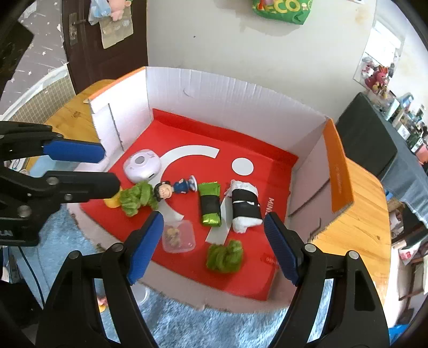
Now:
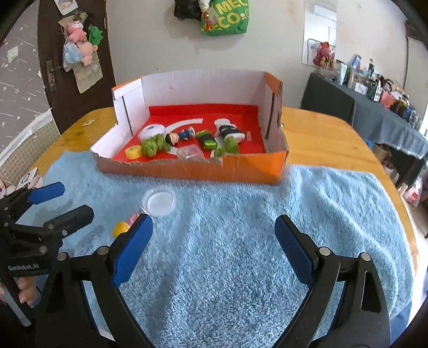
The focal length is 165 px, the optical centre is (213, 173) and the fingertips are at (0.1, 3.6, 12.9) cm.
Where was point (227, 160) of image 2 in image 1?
[211, 299]
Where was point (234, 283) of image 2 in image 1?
out of view
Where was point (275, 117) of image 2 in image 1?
[314, 215]
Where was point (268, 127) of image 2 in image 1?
[300, 208]
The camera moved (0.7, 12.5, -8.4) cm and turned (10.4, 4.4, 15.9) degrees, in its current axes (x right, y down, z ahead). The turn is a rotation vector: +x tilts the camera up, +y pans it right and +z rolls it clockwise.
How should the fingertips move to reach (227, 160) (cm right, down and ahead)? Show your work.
Same point in image 1: (211, 299)
Lens distortion: too large to triangulate
Estimated depth ≈ 16.7 cm
Right of the camera = (x - centre x) × depth / focal length = (227 - 213) × 16.7 / 165 = 1.4 cm
Down from the camera = (y - centre y) × depth / focal length = (160 - 173) × 16.7 / 165 = -1.3 cm
From the fingertips = (right, down, depth) - fingertips = (1.4, -1.3, 16.7) - (0.1, 3.6, 12.9) = (1.3, -4.9, 3.8) cm
Between the fingers? no
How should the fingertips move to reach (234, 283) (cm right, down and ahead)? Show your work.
Same point in image 1: out of view, so can't triangulate
Estimated depth ≈ 12.2 cm
Right of the camera ≈ 1.9 cm
Down from the camera ≈ 9.7 cm
From the fingertips = (right, down, depth) - fingertips = (1.9, 9.7, 12.2) - (0.1, 3.6, 12.9) = (1.8, 6.1, -0.7) cm
Between the fingers? no
